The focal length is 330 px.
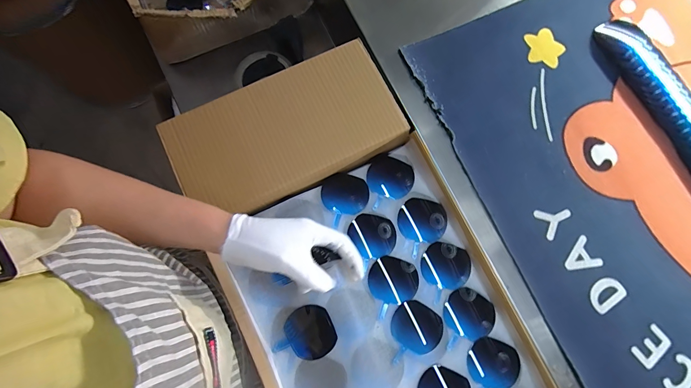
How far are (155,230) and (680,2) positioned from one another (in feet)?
2.407

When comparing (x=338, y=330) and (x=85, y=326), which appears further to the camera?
(x=338, y=330)

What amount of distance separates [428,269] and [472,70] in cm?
27.3

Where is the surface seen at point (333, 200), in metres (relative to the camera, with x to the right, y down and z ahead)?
(-0.017, 0.008, 0.446)

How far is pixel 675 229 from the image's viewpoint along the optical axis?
0.405 meters

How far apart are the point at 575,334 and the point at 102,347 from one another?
1.502ft

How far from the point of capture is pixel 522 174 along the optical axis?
42.4 cm

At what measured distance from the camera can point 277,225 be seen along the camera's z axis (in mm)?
327

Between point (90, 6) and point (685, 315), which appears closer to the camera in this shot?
point (685, 315)

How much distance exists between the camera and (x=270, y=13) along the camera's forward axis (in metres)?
0.565

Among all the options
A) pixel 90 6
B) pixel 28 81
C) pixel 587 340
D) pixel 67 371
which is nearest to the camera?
pixel 67 371

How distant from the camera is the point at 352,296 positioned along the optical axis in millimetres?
421

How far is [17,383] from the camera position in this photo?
5.94 inches

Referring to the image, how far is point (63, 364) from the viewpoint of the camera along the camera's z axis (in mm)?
165

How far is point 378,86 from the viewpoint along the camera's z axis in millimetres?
443

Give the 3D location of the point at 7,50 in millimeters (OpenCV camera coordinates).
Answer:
(-1045, -443, 1027)

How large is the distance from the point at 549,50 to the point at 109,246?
55.0 centimetres

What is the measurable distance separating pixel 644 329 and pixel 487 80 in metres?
0.355

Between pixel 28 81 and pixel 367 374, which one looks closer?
pixel 367 374

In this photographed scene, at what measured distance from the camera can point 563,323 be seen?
15.39 inches

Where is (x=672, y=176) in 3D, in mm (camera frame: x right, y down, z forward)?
(407, -22, 414)

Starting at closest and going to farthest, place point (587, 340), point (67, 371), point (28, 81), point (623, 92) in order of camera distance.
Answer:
1. point (67, 371)
2. point (587, 340)
3. point (623, 92)
4. point (28, 81)

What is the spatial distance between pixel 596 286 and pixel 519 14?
370 millimetres
